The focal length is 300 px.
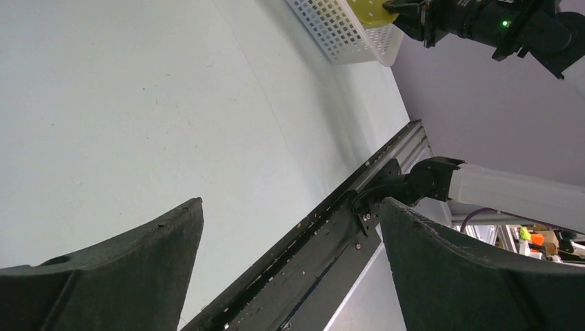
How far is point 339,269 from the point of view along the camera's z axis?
46.9 centimetres

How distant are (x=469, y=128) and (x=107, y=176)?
0.77 meters

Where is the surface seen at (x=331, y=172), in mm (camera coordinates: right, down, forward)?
(62, 11, 504)

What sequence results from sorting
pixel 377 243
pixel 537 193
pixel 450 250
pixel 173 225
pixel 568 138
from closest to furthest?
pixel 450 250
pixel 173 225
pixel 537 193
pixel 377 243
pixel 568 138

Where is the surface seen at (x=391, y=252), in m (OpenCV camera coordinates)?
(0.042, 0.038, 0.130)

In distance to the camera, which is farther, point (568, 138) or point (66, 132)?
point (568, 138)

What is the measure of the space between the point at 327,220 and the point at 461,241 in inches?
15.34

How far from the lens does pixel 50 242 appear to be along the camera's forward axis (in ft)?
0.78

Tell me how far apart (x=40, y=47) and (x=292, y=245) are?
0.35m

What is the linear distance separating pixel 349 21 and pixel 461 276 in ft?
1.48

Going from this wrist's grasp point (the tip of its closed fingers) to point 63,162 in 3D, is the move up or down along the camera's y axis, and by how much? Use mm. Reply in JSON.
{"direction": "up", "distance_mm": 22}

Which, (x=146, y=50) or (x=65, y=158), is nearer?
(x=65, y=158)

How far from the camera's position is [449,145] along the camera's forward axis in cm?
77.6

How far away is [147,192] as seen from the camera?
0.30m

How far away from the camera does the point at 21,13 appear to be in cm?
25.0

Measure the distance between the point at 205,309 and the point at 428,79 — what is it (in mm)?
705

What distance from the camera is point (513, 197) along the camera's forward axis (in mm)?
416

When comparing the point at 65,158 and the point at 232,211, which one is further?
the point at 232,211

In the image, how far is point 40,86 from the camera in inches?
9.86

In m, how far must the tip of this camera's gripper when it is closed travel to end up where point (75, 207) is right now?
0.21

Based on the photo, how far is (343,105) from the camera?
56.0cm

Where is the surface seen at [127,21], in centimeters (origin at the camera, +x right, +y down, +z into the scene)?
(-17.6, -15.3, 30.9)

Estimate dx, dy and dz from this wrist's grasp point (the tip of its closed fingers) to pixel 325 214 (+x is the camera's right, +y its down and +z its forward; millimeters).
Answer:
(52, 59, 329)

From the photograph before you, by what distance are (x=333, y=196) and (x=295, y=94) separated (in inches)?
7.06

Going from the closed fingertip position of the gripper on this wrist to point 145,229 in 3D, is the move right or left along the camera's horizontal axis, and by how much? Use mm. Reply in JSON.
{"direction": "left", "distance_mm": 49}

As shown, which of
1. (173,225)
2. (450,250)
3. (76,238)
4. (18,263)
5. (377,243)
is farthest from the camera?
(377,243)

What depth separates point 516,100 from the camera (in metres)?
0.65
